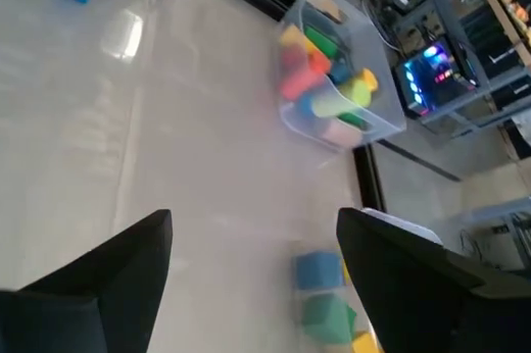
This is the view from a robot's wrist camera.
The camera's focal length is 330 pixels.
1. If the two objects were slid sideways until they lined up along the camera's line of sight, which would be blocked from view, the green block at x=329, y=315 or the yellow block at x=293, y=37?
the yellow block
2. Which would a lidar pulse from the camera bounce back from later: the yellow block at x=293, y=37 or the green block at x=329, y=315?
the yellow block
